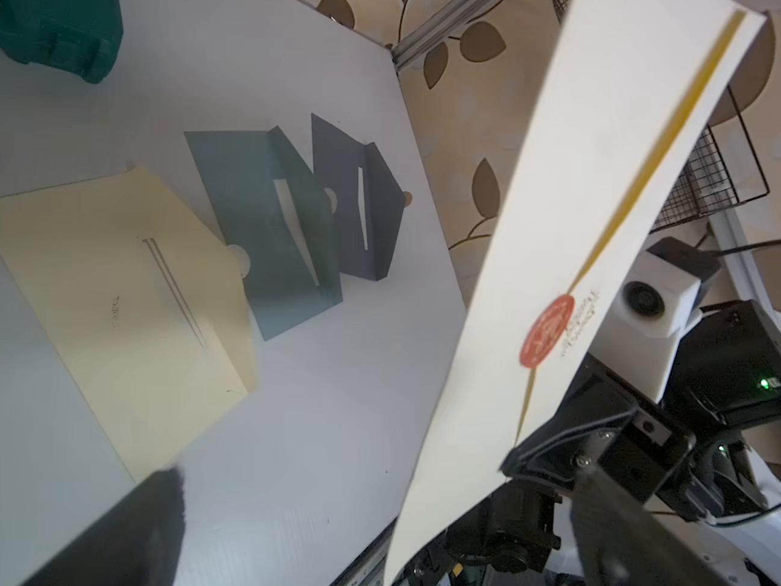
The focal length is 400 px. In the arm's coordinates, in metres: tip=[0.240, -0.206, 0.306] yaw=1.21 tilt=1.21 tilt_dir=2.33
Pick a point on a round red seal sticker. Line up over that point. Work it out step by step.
Round red seal sticker: pixel (547, 329)
Spot straight below the gripper: (37, 510)
Offset right in the picture ≈ 0.063 m
Offset up in the picture ≈ 0.051 m
Picture right, in the arm's axes = (cos(yaw), sin(yaw)) = (cos(1.21), sin(1.21)) = (0.353, 0.936)
Picture up, in the arm's axes = (-sin(yaw), cos(yaw)) = (-0.936, 0.353)
Move = offset right × picture right + offset up × picture up = 0.063 × (0.353, 0.936) + 0.051 × (-0.936, 0.353) = (-0.025, 0.077) m
Goal = tip + move = (0.240, -0.206) + (-0.025, 0.077) = (0.215, -0.129) m
Length of the move = √((-0.025)² + 0.077²) = 0.081 m
Lined up to begin with (within 0.02 m)? 0.081 ≥ 0.02, so no
